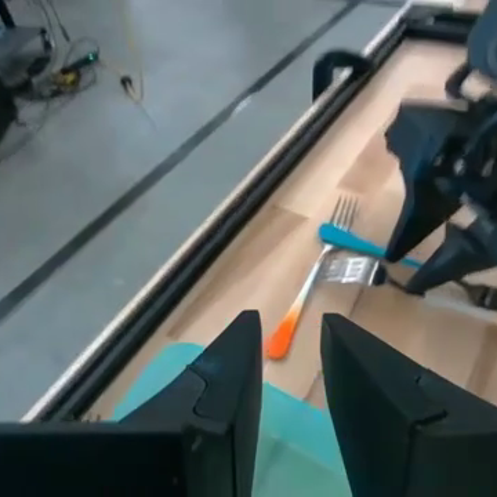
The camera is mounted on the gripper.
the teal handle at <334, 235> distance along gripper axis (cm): 29.7
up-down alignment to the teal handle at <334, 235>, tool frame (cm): down by 7.0
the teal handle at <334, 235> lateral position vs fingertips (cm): right by 6.6
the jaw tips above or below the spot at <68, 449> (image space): above
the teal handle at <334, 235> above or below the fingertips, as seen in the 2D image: above
